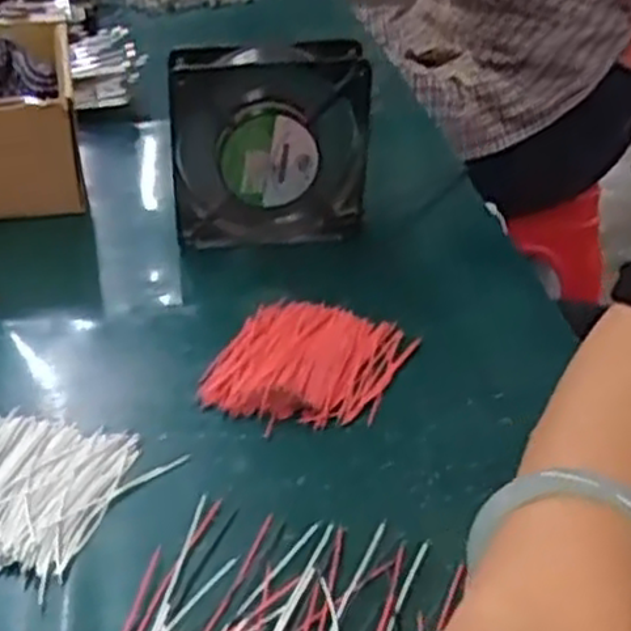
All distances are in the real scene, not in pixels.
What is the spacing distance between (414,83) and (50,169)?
677mm

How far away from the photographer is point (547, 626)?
0.270 metres

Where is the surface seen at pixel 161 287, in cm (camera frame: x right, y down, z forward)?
(-9.7, -1.7, 57.0)

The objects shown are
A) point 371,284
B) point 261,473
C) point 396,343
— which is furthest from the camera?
point 371,284

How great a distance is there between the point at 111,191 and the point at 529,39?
2.305 ft

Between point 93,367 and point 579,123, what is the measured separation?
0.881 meters

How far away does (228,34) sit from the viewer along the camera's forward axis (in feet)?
3.766

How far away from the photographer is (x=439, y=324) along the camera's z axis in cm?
53.5

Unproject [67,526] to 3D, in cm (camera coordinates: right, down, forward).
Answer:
(-10.7, 9.1, 37.9)

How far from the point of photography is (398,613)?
35.4 cm

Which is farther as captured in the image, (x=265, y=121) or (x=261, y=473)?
(x=265, y=121)

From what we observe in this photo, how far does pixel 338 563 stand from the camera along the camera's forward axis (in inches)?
14.67

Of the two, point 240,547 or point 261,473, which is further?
point 261,473

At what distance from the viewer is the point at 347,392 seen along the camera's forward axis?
475 millimetres

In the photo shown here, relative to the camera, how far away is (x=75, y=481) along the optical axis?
15.81 inches

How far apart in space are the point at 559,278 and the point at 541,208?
0.409 ft

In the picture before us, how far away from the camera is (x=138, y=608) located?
34.5cm

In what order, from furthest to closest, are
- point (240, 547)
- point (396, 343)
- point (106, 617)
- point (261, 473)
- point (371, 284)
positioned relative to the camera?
point (371, 284) → point (396, 343) → point (261, 473) → point (240, 547) → point (106, 617)

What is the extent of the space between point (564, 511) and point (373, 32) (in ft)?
4.157

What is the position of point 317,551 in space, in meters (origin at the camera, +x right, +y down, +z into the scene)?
(0.000, 0.099, 0.378)

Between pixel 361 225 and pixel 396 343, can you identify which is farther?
pixel 361 225

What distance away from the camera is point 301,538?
1.264ft

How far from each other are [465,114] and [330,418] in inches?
31.03
